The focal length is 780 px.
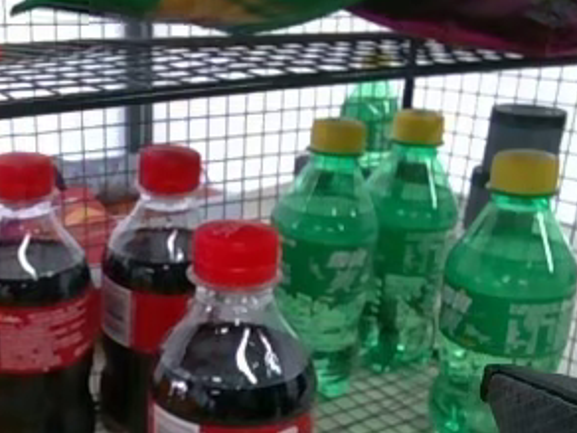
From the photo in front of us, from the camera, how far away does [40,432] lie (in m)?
0.338

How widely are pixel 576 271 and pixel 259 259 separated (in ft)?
0.621

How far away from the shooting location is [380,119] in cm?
57.1

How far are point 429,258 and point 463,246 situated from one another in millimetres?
67

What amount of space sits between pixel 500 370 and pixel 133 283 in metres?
0.269

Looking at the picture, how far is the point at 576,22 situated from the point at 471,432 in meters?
0.203

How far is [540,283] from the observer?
377 millimetres

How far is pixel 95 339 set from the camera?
35.8 cm

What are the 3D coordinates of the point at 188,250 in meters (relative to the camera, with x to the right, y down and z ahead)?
(-0.048, 0.016, 0.365)

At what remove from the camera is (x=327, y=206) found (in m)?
0.432

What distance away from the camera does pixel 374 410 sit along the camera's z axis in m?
0.450

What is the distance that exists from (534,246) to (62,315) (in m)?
0.221

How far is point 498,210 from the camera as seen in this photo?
39.4 cm

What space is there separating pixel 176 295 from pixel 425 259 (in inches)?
6.66

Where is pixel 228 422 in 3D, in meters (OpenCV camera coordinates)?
(-0.020, 0.070, 0.257)

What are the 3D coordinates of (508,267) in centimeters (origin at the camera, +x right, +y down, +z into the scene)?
(10.1, 2.5, 38.0)

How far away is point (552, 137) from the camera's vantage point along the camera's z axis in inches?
29.60

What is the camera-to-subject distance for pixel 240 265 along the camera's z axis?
0.874 ft
